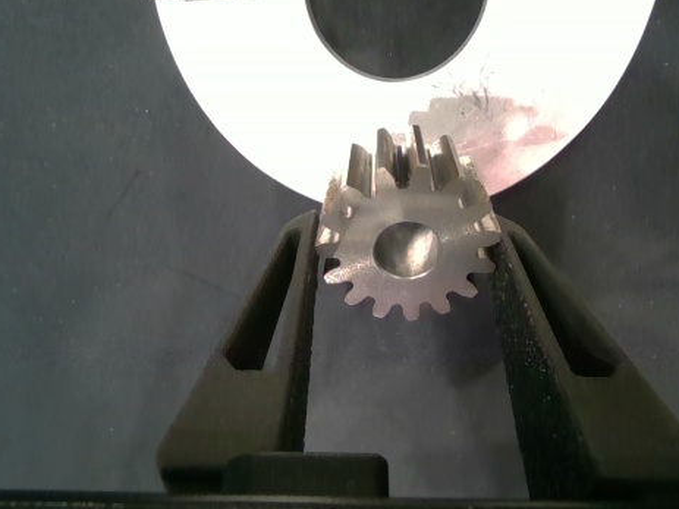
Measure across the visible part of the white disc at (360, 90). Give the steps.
Physical span: about 12.5 cm
Opposite edges: (191, 90), (610, 90)
Span in pixels = 610 - 191 = 419 px
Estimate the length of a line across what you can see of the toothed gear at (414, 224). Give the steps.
Physical span: about 3.9 cm
Opposite edges: (323, 207), (498, 241)
Span in pixels = sqrt((498 - 323)^2 + (241 - 207)^2) = 178 px
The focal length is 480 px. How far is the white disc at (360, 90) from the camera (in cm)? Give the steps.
Depth = focal length * physical span / span in pixels = 480 * 12.5 / 419 = 14.3 cm
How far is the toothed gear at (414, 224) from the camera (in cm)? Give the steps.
Depth = focal length * physical span / span in pixels = 480 * 3.9 / 178 = 10.5 cm
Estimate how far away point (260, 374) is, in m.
0.075
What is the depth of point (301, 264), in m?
0.098
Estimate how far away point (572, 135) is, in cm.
14.4
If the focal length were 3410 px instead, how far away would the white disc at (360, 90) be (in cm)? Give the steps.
Depth = focal length * physical span / span in pixels = 3410 * 12.5 / 419 = 101.7 cm
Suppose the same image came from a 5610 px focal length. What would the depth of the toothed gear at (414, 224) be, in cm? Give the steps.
Depth = focal length * physical span / span in pixels = 5610 * 3.9 / 178 = 122.9 cm
